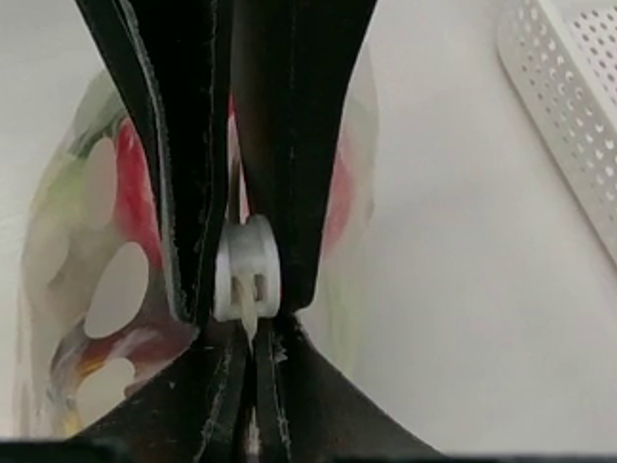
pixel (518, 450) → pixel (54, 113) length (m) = 0.321
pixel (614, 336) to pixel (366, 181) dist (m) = 0.174
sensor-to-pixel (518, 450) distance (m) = 0.413
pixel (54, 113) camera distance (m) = 0.425
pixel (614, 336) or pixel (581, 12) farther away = pixel (581, 12)
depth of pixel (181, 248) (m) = 0.107
